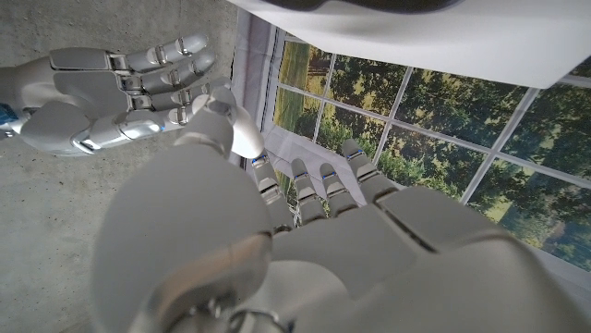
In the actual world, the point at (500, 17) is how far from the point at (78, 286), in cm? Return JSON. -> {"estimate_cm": 134}
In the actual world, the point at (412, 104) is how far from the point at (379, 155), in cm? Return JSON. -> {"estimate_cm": 13}
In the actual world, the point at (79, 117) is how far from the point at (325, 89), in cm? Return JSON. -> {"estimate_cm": 53}
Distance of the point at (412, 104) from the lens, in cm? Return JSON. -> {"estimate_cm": 46}
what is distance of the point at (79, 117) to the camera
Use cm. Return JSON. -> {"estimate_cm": 20}
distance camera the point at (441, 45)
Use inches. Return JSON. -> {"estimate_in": 6}
